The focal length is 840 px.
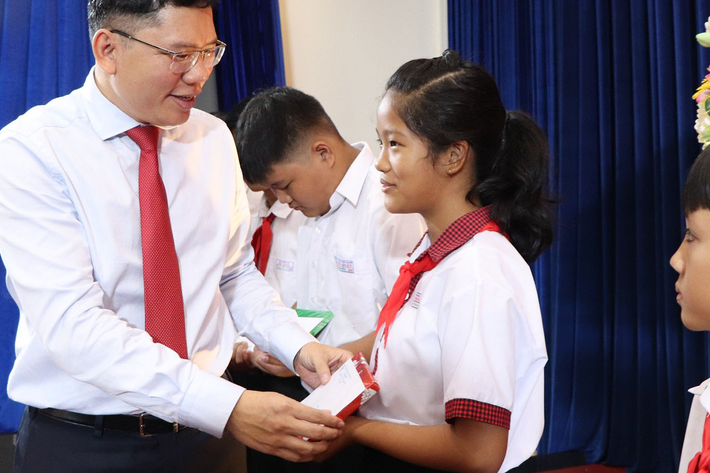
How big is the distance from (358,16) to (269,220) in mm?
2093

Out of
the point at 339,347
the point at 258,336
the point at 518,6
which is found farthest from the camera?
the point at 518,6

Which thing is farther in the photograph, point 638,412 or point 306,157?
point 638,412

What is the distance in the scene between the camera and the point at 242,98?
4.14m

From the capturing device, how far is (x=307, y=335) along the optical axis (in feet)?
6.08

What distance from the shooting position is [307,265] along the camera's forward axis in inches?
101

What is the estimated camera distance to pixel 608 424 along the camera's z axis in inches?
149

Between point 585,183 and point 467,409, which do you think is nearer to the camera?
point 467,409

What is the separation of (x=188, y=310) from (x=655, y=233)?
2.31 m

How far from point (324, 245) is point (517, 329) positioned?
1.14 meters

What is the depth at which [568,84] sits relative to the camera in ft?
12.6

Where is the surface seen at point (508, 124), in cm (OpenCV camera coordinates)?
(31, -22, 165)

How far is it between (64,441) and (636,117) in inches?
105

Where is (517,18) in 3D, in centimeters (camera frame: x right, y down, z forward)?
(84, -112, 421)

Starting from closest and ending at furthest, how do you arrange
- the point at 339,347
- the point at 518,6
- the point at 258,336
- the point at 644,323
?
the point at 258,336 < the point at 339,347 < the point at 644,323 < the point at 518,6

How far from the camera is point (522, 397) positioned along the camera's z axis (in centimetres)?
150

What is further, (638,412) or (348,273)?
(638,412)

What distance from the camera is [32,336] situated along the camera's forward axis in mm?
1571

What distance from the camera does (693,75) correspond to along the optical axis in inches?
125

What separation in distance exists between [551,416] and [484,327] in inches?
115

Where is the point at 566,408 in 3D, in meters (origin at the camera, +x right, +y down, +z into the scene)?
(1.02, 0.82, 4.04)

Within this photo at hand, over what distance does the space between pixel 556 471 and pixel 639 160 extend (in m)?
1.43

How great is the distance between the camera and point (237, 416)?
150 cm
